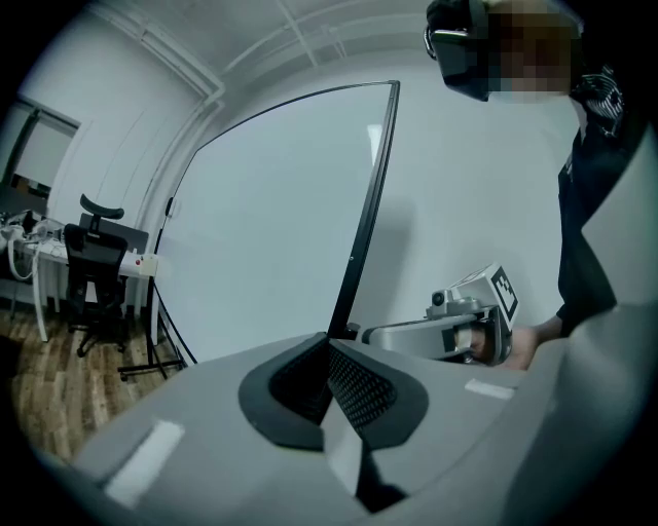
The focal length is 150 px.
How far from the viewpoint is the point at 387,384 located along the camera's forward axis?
56mm

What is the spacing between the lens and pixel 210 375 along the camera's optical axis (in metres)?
0.053

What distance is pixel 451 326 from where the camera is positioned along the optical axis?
0.106 metres

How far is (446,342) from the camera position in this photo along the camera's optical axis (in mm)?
102

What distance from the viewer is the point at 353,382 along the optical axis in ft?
0.248

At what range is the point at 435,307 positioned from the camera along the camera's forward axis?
0.171 metres

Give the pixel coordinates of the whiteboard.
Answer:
(279, 227)

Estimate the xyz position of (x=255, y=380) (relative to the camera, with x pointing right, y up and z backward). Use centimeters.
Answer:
(-3.1, -5.3, -5.6)

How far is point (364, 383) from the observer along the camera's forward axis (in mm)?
68

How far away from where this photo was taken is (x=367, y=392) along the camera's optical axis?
0.065 metres

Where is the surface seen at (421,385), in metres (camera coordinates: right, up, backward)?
(0.041, -0.054, -0.050)
